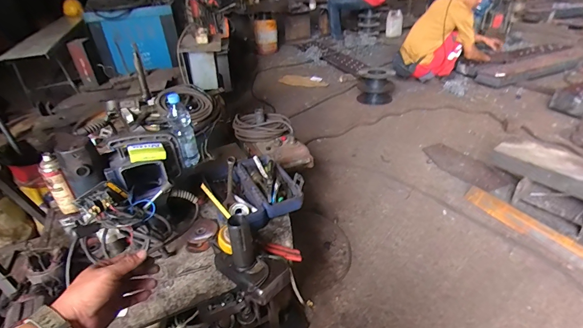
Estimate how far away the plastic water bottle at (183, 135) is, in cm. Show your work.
Opposite edges: (168, 93), (195, 165)
Physical size: about 24.1 cm
Size in pixels = sqrt((195 - 168)^2 + (165 - 93)^2) = 77 px
Focal length: about 330 px
Depth = focal length * physical size / size in pixels = 330 * 24.1 / 77 = 103.3 cm
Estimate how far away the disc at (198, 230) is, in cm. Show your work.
Opposite edges: (185, 241), (216, 221)
Physical size: about 10.1 cm
Size in pixels = sqrt((216 - 185)^2 + (241 - 221)^2) = 37 px
Depth = focal length * physical size / size in pixels = 330 * 10.1 / 37 = 90.1 cm
